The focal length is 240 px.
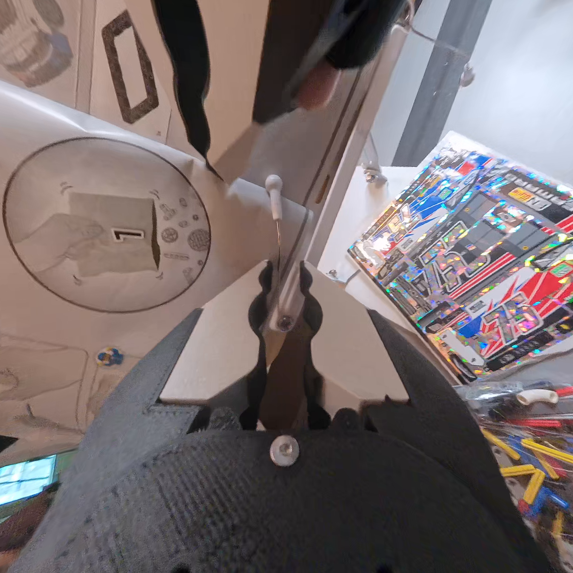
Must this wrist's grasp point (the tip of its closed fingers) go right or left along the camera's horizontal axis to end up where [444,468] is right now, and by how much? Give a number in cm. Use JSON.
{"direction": "right", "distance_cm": 3.3}

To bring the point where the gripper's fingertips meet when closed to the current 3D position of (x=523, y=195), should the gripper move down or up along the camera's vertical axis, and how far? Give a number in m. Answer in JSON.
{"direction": "up", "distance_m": 0.063}

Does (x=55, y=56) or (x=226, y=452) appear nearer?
(x=226, y=452)

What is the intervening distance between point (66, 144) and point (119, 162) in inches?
0.79

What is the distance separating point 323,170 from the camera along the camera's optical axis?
15.0 cm

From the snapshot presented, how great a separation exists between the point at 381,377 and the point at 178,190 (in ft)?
0.409

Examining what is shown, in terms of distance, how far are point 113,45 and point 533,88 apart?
0.318m

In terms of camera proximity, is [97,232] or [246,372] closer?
[246,372]

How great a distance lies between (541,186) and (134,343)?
0.320 m

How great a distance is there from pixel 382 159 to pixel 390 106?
7.1 centimetres

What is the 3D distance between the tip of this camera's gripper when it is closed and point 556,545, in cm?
24.8

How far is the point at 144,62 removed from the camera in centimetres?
11.6

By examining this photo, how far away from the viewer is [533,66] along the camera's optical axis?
0.696 feet

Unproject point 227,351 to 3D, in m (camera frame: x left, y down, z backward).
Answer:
(0.019, 0.021, -0.077)

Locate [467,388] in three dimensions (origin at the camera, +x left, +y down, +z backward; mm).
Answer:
(-158, 89, -210)

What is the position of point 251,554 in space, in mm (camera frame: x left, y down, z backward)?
(6, 42, -38)

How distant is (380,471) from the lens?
4.7cm

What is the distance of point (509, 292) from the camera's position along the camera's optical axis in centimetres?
20.2

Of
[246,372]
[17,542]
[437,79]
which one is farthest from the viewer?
[17,542]

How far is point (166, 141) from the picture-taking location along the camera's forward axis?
0.128 meters

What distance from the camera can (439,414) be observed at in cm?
6.1

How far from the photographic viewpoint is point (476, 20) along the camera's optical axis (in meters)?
0.252

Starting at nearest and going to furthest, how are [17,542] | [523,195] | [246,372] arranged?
[246,372], [523,195], [17,542]

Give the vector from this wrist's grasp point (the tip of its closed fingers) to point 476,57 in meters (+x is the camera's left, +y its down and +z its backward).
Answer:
(-0.196, -0.222, -0.095)

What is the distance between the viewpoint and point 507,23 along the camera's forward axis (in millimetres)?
231

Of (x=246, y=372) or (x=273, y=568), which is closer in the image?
(x=273, y=568)

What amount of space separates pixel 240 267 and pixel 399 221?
21.8 centimetres
